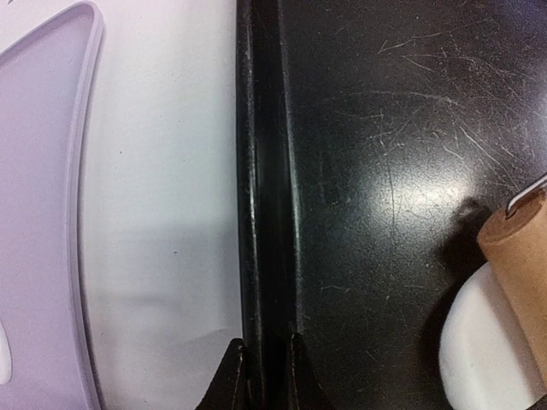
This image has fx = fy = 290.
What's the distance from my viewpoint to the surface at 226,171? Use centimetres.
11.7 cm

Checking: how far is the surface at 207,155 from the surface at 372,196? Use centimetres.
6.8 cm

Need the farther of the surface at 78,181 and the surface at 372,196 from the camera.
the surface at 78,181

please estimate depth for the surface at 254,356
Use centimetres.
7.6 cm

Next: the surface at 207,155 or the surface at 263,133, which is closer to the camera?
the surface at 263,133

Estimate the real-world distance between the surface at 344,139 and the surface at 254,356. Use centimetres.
7.9 cm

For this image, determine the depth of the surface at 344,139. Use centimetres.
10.2 cm

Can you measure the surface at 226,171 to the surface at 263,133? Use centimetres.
3.1 cm

